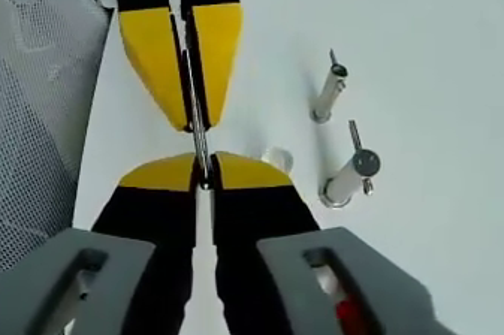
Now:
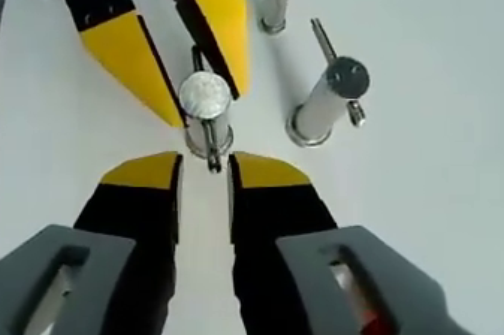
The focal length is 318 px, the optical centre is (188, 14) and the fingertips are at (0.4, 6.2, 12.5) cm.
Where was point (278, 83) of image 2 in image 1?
[318, 159]
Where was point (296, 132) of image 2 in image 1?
[326, 196]
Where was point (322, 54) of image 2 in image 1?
[352, 145]
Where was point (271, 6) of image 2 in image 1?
[322, 103]
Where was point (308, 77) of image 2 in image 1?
[340, 159]
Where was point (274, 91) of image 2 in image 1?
[313, 166]
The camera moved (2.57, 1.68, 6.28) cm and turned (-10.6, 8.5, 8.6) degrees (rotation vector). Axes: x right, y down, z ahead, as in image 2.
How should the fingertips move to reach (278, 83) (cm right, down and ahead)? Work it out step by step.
Same point in image 1: (318, 159)
Lens distortion: too large to triangulate
Estimated depth ≈ 18.1 cm
Right of the camera ≈ 5.4 cm
Down from the camera ≈ 4.1 cm
Offset = (right, down, depth) - fingertips = (5.4, 4.1, 18.1) - (0.4, 6.2, 12.5) = (5.0, -2.1, 5.6) cm
Is that point where the fingertips would close? no
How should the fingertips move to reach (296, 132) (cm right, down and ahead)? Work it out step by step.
Same point in image 1: (326, 196)
Lens distortion: too large to triangulate
Estimated depth ≈ 15.5 cm
Right of the camera ≈ 5.8 cm
Down from the camera ≈ 6.3 cm
Offset = (right, down, depth) - fingertips = (5.8, 6.3, 15.5) - (0.4, 6.2, 12.5) = (5.4, 0.1, 3.0) cm
Is that point where the fingertips would close? no
